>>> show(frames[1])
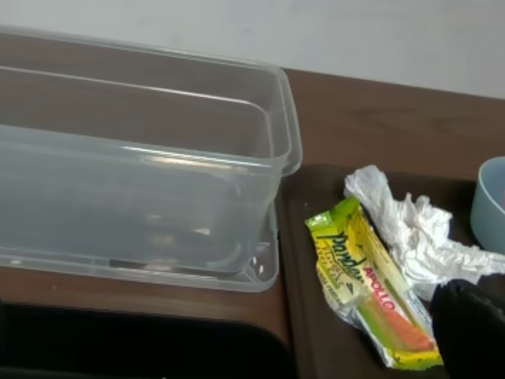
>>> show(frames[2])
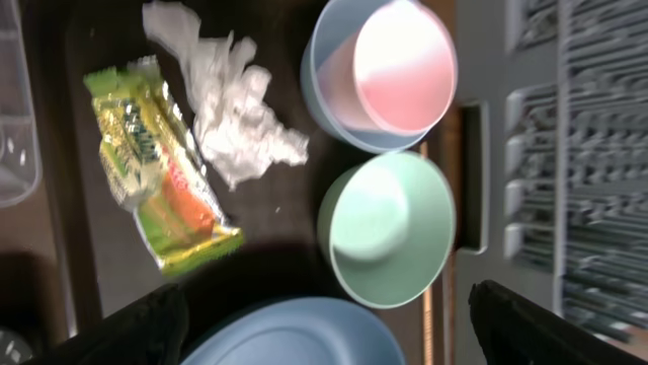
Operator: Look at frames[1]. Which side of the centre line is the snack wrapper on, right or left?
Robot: Right
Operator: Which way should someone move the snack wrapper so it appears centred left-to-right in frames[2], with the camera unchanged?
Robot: Right
